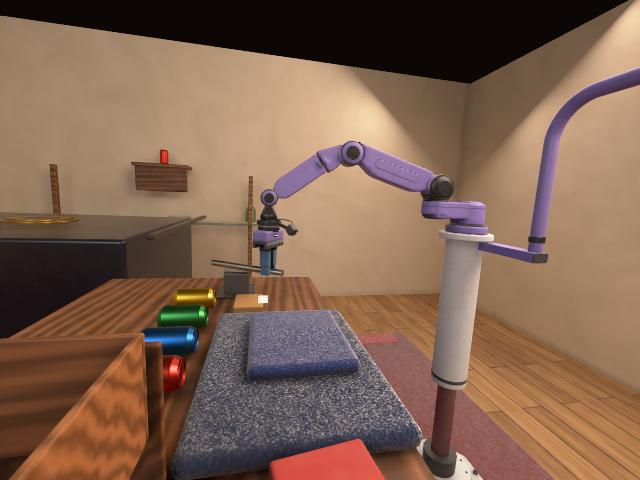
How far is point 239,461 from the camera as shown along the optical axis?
0.385 metres

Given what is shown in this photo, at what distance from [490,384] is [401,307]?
1263 millimetres

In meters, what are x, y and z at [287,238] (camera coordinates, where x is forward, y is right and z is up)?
(3.075, -0.341, 0.016)

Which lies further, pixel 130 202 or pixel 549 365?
pixel 130 202

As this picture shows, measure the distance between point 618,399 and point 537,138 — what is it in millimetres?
1922

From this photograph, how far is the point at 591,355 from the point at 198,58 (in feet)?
12.833

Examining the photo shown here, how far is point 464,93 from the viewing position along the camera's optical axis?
3237 mm

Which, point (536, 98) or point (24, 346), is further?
point (536, 98)

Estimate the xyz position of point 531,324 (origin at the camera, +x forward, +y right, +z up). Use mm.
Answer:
(2466, 1781, -711)

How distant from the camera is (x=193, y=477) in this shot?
374mm

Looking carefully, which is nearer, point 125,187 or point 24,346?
point 24,346

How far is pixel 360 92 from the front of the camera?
3006 mm

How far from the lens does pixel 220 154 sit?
282.3 cm

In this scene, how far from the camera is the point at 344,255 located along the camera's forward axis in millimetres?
3232

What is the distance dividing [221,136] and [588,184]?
9.796 feet

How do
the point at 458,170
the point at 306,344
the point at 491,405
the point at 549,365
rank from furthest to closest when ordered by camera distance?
the point at 458,170 > the point at 549,365 > the point at 491,405 > the point at 306,344

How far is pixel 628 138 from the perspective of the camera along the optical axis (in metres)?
1.838

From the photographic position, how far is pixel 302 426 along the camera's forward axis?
437 mm

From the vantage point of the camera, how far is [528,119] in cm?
252.5

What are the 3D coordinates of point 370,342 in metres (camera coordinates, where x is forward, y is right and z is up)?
(2.206, 0.380, -0.772)

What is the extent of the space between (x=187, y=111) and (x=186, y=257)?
136.8 centimetres

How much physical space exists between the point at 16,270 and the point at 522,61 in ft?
12.363

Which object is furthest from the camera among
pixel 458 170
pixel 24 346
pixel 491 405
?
pixel 458 170
